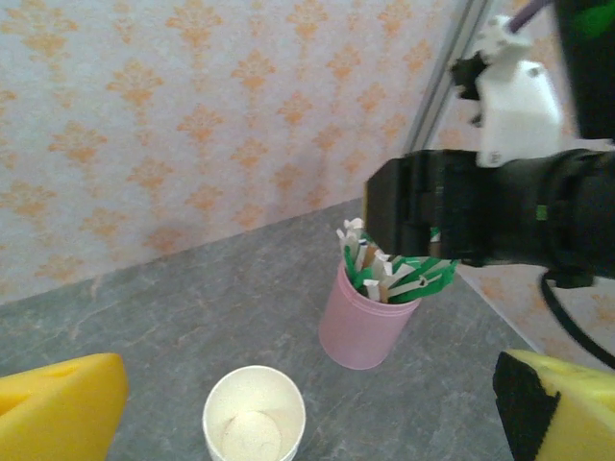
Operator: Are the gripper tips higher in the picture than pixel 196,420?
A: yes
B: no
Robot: A
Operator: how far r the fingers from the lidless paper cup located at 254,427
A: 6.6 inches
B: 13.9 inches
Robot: B
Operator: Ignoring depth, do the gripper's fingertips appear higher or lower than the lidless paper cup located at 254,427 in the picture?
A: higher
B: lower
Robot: A
